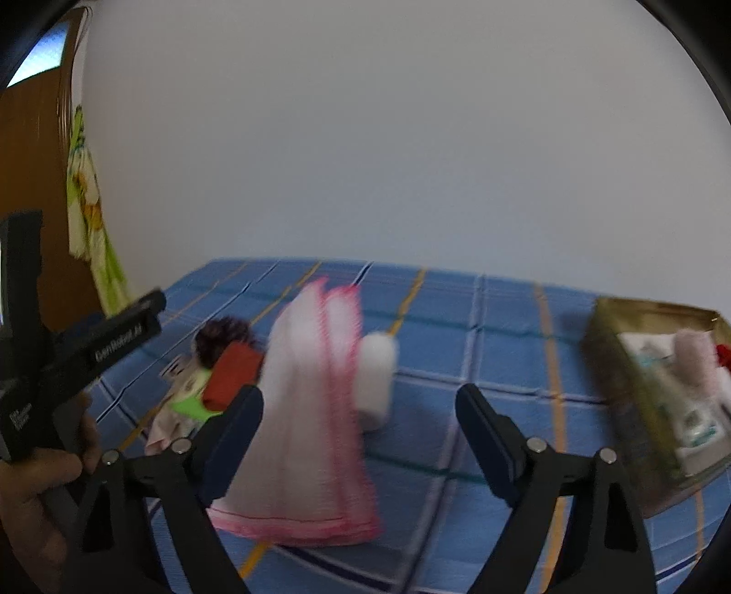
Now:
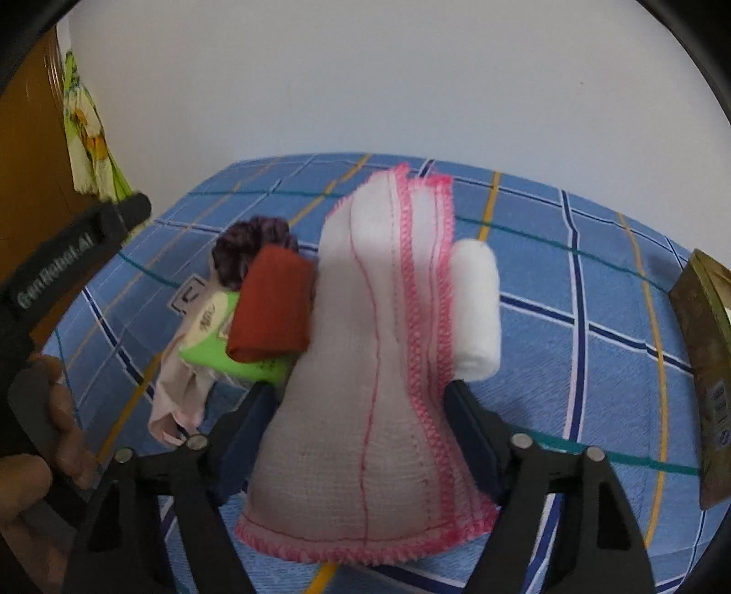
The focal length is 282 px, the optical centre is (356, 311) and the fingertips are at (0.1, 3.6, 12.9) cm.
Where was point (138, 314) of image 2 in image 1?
[135, 379]
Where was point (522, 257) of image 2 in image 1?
[426, 340]
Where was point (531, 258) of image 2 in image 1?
[433, 339]
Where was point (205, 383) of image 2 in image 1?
[186, 428]
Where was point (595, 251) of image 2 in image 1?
[498, 324]
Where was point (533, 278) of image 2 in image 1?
[432, 354]
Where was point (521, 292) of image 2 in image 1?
[418, 366]
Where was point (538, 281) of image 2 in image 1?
[436, 356]
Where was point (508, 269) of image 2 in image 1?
[411, 350]
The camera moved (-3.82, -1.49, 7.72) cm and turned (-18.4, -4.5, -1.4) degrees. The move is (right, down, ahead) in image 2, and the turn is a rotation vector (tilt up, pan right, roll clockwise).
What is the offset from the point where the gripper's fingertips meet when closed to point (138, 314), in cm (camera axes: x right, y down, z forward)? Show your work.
In image 1: (135, 379)
Lens distortion: too large to triangulate
Depth by eye ≈ 21.3 cm
Right of the camera ≈ -21.2 cm
Down from the camera ≈ 0.3 cm
Offset = (right, down, depth) - fingertips = (-21.2, 0.3, 21.3) - (0.1, 3.6, 12.9) = (-21.3, -3.3, 8.4) cm
Between the fingers? no
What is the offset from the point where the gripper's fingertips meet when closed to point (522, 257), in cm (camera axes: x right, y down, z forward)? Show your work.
In image 1: (426, 340)
Lens distortion: too large to triangulate
Depth by eye ≈ 19.0 cm
Right of the camera ≈ 13.0 cm
Down from the camera ≈ -4.2 cm
Offset = (right, down, depth) - fingertips = (13.0, -4.2, 19.0) - (0.1, 3.6, 12.9) = (12.9, -7.8, 6.1) cm
Between the fingers? no
